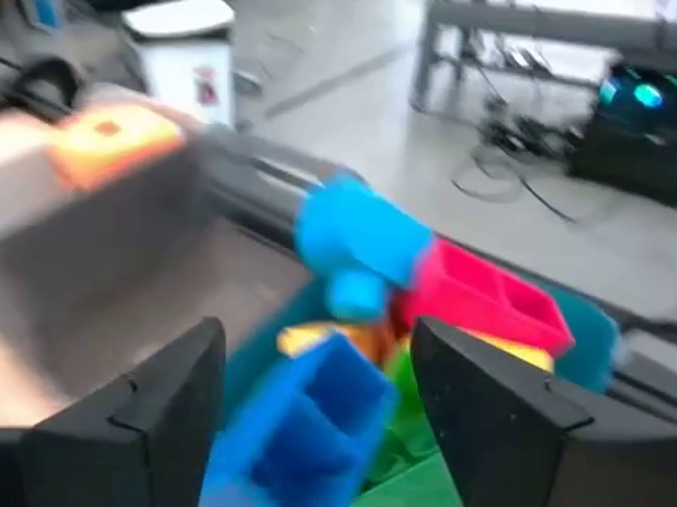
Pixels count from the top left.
Would the gripper still be short of the orange block at column 116, row 135 after advancing 300 mm in the direction it points? Yes or no?
no
Work out how far the blue block at column 294, row 449 is from the camera's viewpoint.
around 131 mm
Horizontal and vertical move so the jaws point at the blue block at column 294, row 449?
4 mm to the left; 43 mm down
how much sideways and how much vertical for the gripper to target the orange block at column 116, row 135
120 mm to the left; 22 mm up
